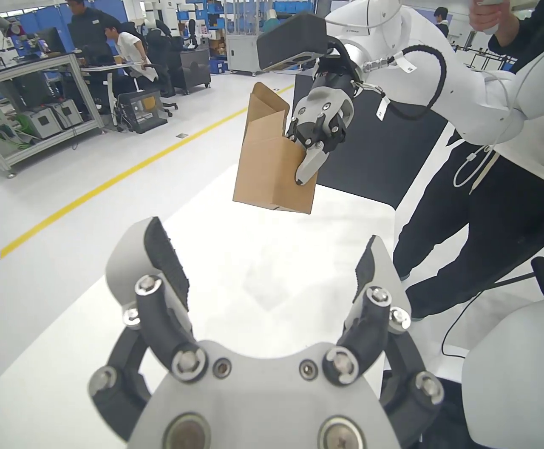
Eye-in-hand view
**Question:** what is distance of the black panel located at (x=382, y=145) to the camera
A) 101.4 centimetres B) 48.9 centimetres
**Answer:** A) 101.4 centimetres

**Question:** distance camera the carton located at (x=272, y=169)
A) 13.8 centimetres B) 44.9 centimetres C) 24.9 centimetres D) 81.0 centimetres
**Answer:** C) 24.9 centimetres

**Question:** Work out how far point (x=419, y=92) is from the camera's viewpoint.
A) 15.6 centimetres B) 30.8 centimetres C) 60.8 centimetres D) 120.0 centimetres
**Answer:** B) 30.8 centimetres

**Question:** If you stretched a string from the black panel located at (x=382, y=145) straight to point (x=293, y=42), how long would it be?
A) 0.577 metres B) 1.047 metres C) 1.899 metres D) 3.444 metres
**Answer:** B) 1.047 metres

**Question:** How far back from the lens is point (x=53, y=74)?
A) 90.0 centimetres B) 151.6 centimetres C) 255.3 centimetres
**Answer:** C) 255.3 centimetres

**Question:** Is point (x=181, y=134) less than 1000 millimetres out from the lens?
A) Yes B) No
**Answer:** B) No

